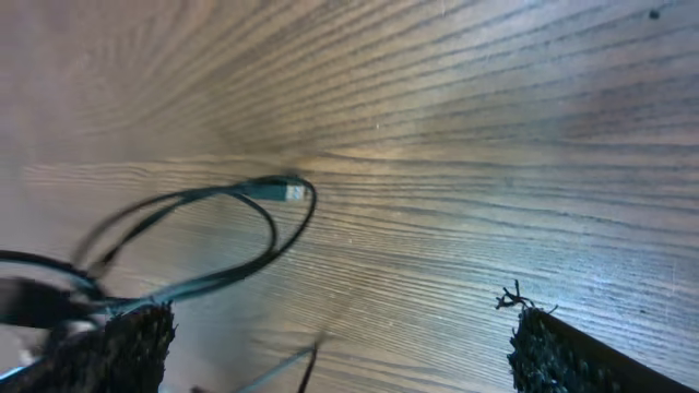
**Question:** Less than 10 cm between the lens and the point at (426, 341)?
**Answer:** Nope

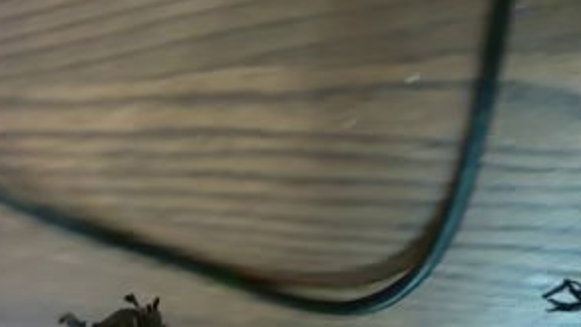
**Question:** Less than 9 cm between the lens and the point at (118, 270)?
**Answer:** Nope

